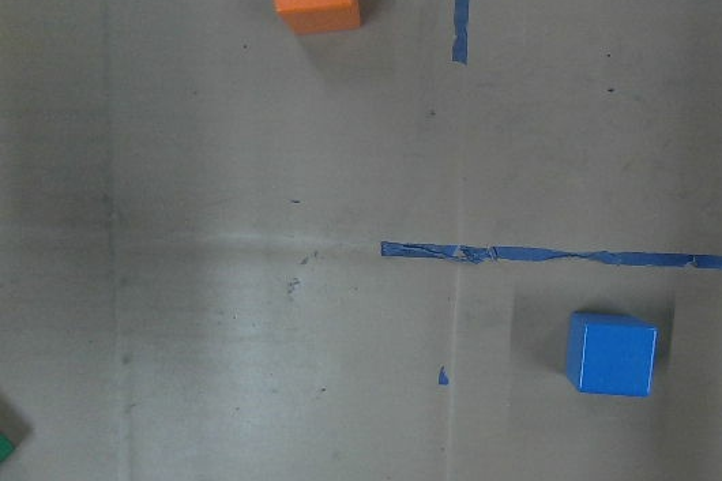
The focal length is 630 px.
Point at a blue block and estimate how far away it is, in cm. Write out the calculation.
Position in the image: (609, 352)
Opposite edges: (567, 351), (652, 358)
Apparent size = sqrt((652 - 567)^2 + (358 - 351)^2) = 85 px
Actual size ≈ 6.1 cm
Distance = focal length * actual size / apparent size = 630 * 6.1 / 85 = 45.2 cm
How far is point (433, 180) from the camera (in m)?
0.463
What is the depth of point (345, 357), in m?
0.482
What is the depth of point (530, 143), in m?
0.459
